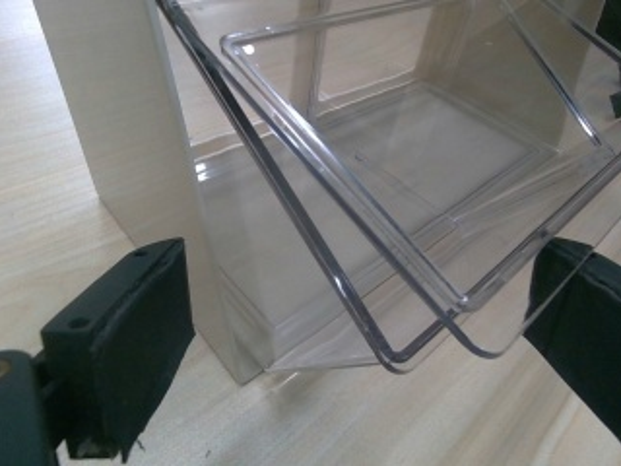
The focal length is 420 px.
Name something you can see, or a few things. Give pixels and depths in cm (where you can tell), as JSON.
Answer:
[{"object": "pale side panel", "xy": [115, 117], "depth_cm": 13.3}, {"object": "glossy clear drawer", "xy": [408, 183]}]

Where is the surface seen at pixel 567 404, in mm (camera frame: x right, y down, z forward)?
(101, 67, 163)

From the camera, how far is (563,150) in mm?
284

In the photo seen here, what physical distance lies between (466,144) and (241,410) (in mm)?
222

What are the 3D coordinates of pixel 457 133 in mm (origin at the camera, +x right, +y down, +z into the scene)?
(101, -69, 290)

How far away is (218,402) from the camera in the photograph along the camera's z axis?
148mm

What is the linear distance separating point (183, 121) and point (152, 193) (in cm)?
4.6

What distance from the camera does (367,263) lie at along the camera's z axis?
0.199m

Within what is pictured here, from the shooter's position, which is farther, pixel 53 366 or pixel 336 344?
pixel 336 344

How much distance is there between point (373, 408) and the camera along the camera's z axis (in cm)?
15.3

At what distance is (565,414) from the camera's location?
0.160 m

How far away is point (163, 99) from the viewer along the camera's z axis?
0.098m

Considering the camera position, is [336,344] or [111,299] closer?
[111,299]

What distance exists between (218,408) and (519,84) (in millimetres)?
278

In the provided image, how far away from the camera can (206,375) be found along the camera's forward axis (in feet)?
0.507

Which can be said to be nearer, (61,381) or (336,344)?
(61,381)

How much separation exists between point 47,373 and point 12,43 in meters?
0.340

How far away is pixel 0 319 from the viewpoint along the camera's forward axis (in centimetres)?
16.0
